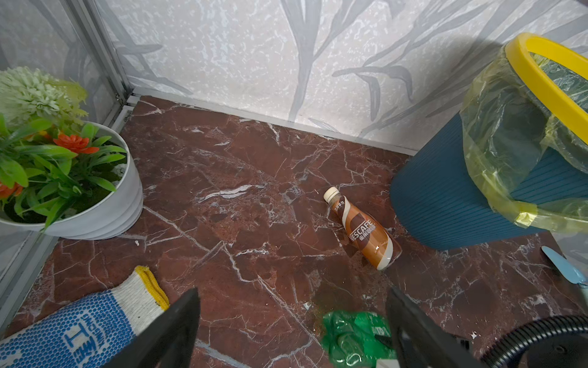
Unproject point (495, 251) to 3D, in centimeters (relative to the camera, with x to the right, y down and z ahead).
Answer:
(48.9, 15.5, 49.7)

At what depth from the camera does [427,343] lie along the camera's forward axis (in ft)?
0.216

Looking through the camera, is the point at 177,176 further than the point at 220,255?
Yes

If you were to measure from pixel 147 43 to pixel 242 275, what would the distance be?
444 millimetres

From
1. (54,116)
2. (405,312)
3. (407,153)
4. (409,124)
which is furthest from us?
(407,153)

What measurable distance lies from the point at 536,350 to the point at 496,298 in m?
0.404

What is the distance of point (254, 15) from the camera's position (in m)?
0.361

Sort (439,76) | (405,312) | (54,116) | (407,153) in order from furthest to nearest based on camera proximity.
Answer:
(407,153), (439,76), (54,116), (405,312)

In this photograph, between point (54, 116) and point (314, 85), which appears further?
point (314, 85)

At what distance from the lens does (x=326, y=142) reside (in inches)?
20.57

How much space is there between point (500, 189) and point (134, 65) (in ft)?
2.231

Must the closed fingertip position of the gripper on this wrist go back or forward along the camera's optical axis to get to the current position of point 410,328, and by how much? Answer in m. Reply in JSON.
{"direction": "back", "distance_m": 0.019}

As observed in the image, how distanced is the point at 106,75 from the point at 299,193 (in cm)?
45.2

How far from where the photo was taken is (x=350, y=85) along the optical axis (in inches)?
18.44

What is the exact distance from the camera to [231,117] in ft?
1.571

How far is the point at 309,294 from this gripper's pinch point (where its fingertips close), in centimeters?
28.0

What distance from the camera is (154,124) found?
41.9cm

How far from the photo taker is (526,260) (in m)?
0.512

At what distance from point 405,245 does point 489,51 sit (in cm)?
39.7

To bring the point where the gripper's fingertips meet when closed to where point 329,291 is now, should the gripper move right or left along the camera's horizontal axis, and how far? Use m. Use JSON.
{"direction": "right", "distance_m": 0.064}

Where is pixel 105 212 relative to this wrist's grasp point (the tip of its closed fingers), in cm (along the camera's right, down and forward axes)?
(-21.6, -1.9, 14.4)

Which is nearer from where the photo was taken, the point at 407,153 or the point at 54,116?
the point at 54,116

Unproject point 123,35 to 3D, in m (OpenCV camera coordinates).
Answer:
(-0.318, -0.260, 0.387)

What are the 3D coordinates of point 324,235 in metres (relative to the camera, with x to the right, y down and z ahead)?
(0.061, 0.094, 0.402)

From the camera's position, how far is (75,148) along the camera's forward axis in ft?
0.663

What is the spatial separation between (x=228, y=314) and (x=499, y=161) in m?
0.425

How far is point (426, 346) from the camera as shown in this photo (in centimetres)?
6.6
